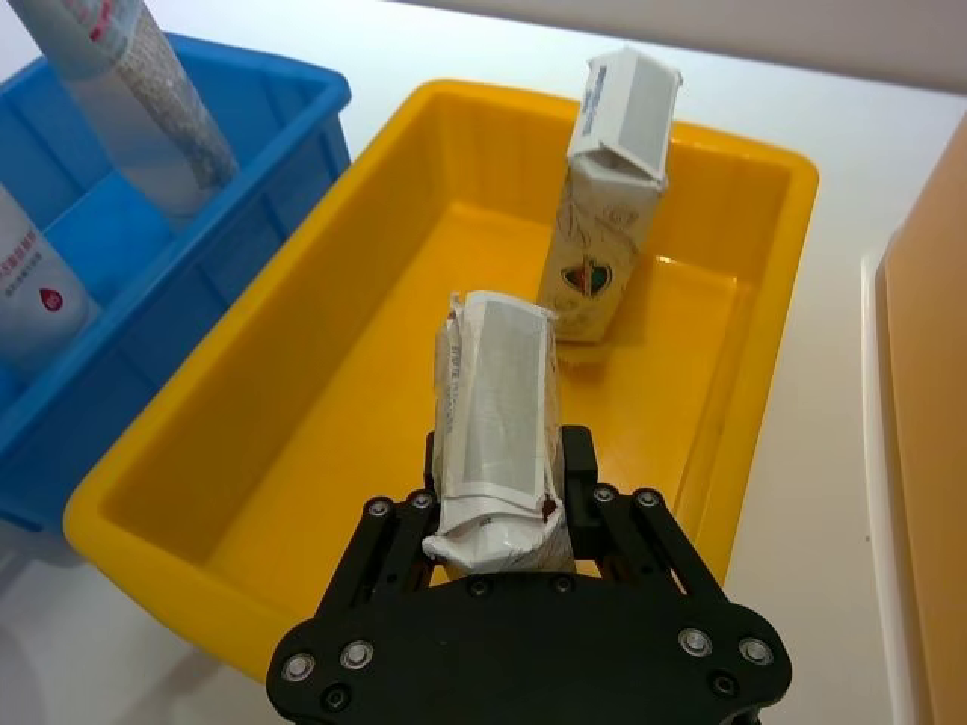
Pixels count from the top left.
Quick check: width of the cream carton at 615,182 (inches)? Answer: Approximately 1.2 inches.
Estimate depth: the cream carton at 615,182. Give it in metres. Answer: Roughly 0.188 metres from the viewpoint.
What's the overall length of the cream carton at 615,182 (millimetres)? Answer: My estimate is 114 millimetres.
